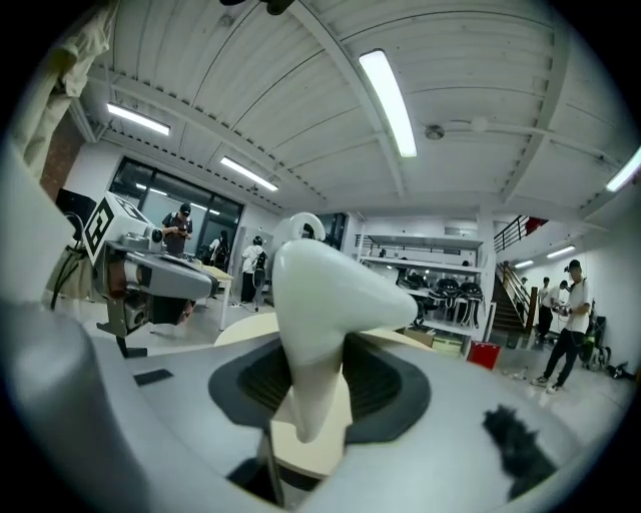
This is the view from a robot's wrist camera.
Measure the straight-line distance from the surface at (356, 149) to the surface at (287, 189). ~2.12m
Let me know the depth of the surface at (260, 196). ~4.17m
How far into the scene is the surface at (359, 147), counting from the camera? ~1.85m
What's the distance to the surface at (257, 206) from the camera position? ~4.25m
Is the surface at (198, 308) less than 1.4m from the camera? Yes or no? no
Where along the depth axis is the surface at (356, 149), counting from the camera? ~1.90m
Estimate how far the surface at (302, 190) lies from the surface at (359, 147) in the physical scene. ~1.61m
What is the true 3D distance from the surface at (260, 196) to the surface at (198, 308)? ~3.41m
